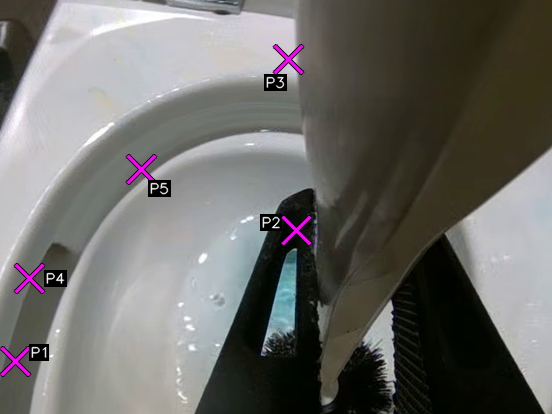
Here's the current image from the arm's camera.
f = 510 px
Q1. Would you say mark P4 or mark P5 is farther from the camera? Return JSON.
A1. {"value": "mark P5"}

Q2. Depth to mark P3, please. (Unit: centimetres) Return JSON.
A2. {"value_cm": 35.6}

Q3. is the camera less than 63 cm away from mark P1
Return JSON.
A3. {"value": true}

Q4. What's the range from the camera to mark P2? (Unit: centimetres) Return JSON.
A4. {"value_cm": 11.0}

